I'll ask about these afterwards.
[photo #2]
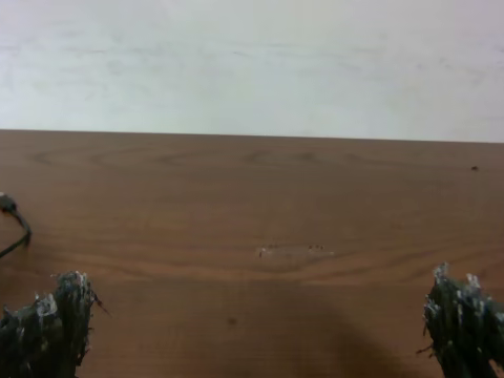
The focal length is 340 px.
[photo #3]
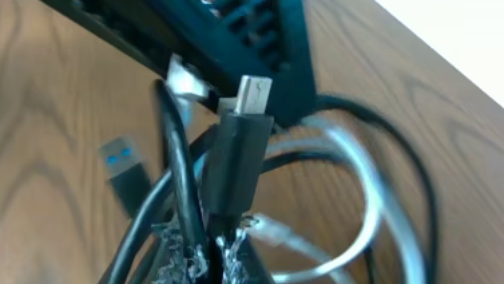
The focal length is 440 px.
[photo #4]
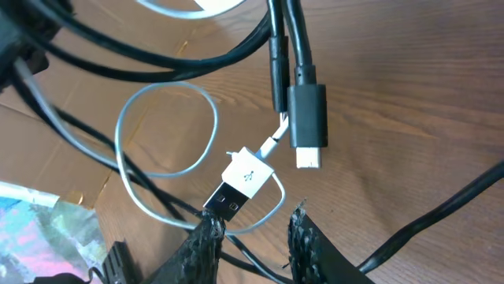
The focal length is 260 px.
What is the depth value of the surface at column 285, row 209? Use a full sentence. The camera is 322 mm from the surface at column 285, row 209.
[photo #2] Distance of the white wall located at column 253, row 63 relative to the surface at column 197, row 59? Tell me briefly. I'd say 90 mm.
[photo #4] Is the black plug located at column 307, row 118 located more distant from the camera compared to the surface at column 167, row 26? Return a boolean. False
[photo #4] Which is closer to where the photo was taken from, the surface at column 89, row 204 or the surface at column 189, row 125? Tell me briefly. The nearer one is the surface at column 189, row 125.
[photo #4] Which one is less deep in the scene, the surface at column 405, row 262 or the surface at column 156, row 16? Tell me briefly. The surface at column 405, row 262, it seems.
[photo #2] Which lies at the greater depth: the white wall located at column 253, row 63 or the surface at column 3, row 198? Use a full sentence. It would be the white wall located at column 253, row 63.
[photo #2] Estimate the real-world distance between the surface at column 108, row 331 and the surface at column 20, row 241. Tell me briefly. About 165 mm.
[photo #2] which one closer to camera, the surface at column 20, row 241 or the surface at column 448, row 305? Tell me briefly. The surface at column 448, row 305 is nearer the lens.
